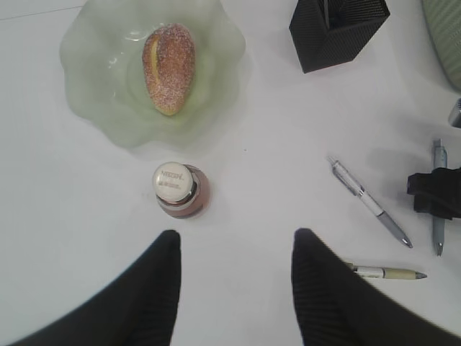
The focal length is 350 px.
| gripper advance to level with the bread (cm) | 33 |
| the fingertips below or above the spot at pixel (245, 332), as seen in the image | above |
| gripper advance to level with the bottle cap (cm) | 16 |
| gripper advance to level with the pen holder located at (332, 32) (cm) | 30 |
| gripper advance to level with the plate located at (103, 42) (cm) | 38 |
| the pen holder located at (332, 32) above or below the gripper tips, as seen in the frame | above |
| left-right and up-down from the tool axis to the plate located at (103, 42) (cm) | 17 left, 5 up |
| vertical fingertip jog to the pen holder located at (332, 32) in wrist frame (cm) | 6 up |
